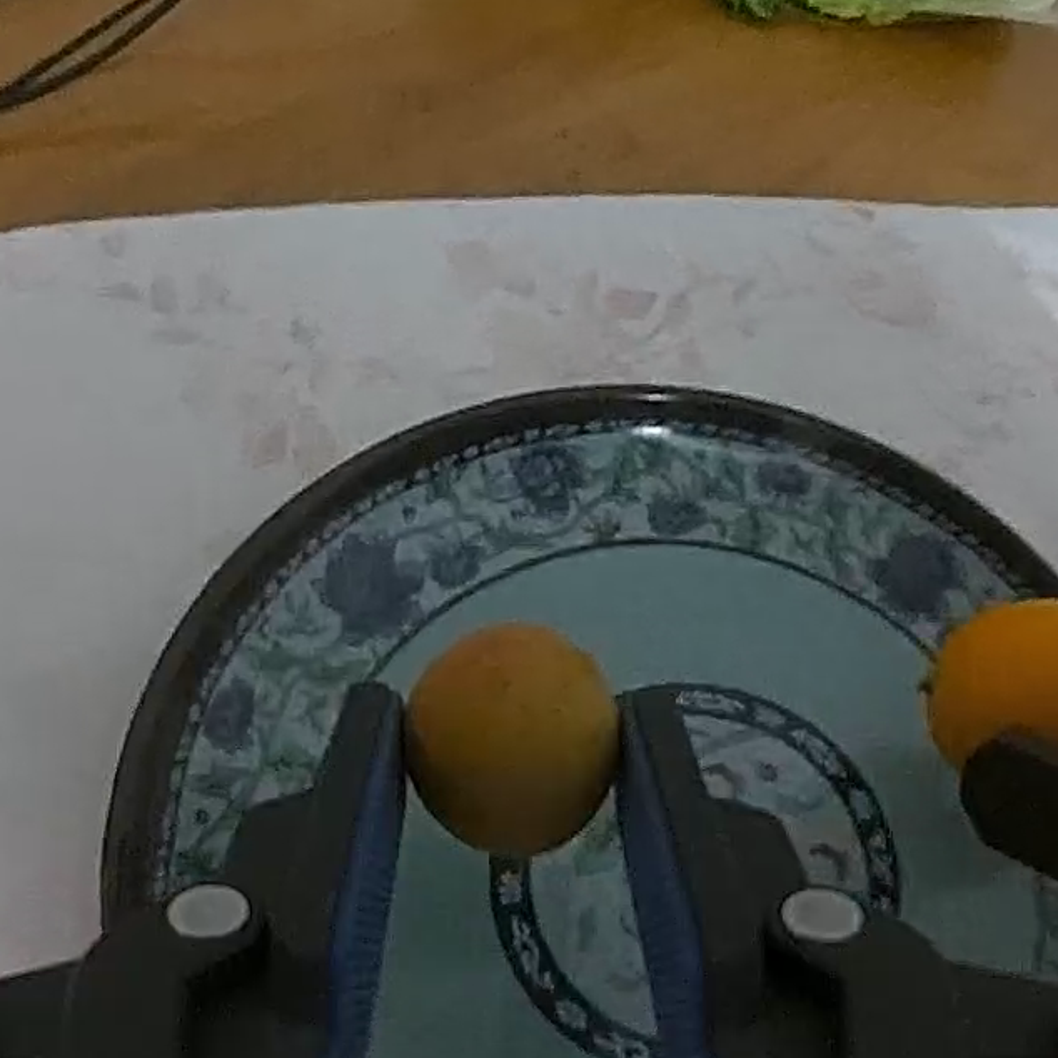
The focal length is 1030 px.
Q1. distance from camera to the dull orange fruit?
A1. Approximately 10.8 centimetres

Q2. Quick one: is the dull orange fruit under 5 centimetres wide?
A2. Yes

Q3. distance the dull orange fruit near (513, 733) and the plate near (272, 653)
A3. Approximately 6.0 centimetres

